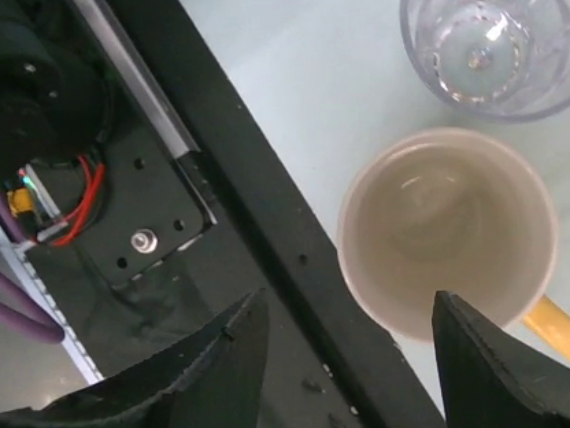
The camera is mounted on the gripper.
Suppose the picture were reflected as in a mirror. Where would the tan-yellow mug sit relative to the gripper, left or right?

Left

Would a person facing the camera need to reach to their right to get the tan-yellow mug?

No

